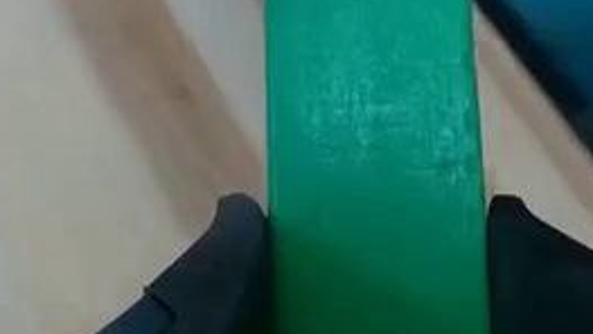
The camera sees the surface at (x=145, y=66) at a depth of 26.6cm.
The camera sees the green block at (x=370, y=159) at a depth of 10.0cm.
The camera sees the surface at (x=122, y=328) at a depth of 6.8cm.
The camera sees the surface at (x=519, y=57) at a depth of 33.5cm.
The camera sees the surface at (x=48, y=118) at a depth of 24.5cm.
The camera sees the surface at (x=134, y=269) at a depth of 23.2cm.
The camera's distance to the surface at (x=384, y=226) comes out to 9.9cm.
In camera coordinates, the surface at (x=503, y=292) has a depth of 9.1cm.
